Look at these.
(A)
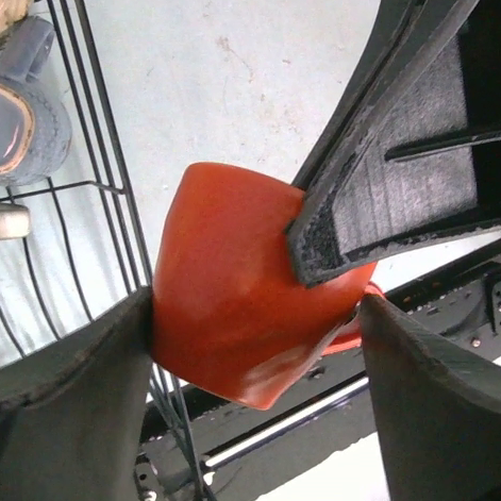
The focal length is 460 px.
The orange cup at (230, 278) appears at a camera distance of 11.1 cm.
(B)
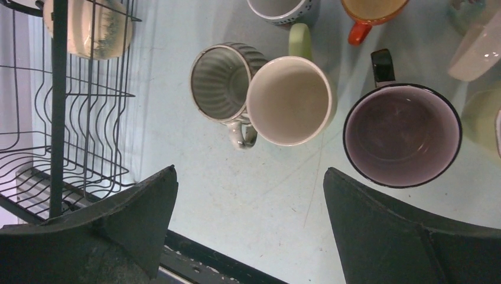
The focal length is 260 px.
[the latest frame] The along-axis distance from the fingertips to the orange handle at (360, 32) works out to 15.7 cm.
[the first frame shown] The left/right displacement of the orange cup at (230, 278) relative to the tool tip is 0.8 cm left.
